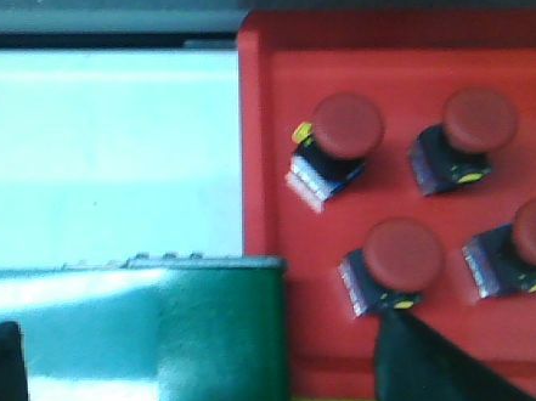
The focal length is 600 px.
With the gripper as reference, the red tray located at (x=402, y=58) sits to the right.
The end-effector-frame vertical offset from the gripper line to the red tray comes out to 0.6 inches up.
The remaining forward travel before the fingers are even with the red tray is 12.7 inches.
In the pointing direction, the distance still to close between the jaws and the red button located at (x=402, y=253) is 6.5 inches.
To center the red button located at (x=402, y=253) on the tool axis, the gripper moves 3.8 inches right and 2.2 inches down.
